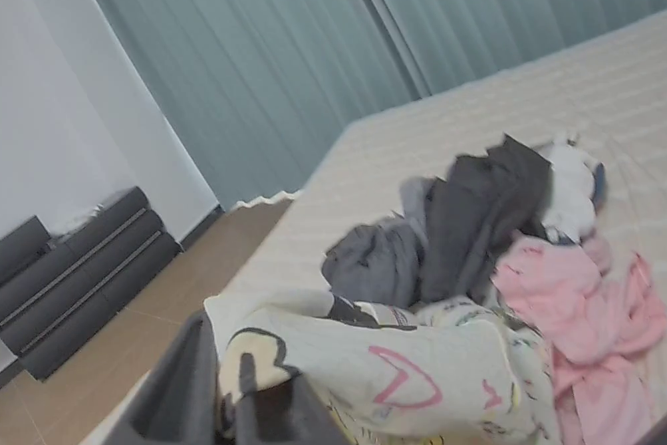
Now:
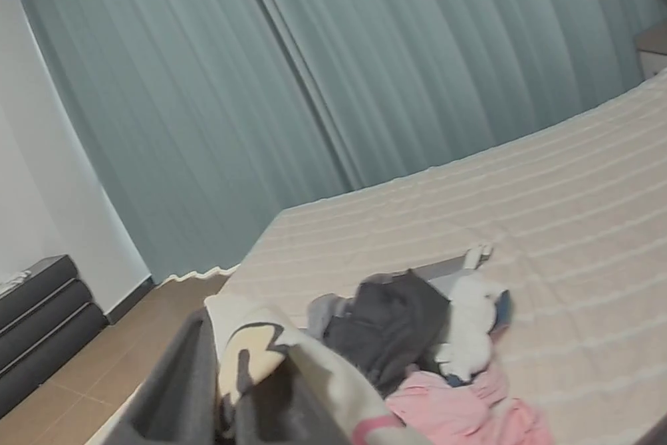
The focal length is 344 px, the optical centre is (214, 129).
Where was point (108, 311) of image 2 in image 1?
[179, 239]
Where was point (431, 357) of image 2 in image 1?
[537, 221]
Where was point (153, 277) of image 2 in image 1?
[222, 205]
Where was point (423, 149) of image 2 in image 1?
[493, 55]
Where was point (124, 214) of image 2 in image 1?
[188, 145]
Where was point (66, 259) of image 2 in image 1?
[136, 191]
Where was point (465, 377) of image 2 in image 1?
[575, 238]
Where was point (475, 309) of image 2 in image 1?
[575, 175]
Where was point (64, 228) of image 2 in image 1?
[133, 161]
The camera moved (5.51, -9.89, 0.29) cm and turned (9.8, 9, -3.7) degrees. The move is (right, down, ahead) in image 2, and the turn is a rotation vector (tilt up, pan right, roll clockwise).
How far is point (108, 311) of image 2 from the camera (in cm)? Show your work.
Match in image 1: (179, 239)
Lens distortion: too large to triangulate
Depth: about 204.4 cm
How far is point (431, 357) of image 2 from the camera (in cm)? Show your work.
Match in image 1: (537, 221)
Lens distortion: too large to triangulate
Depth: about 34.5 cm
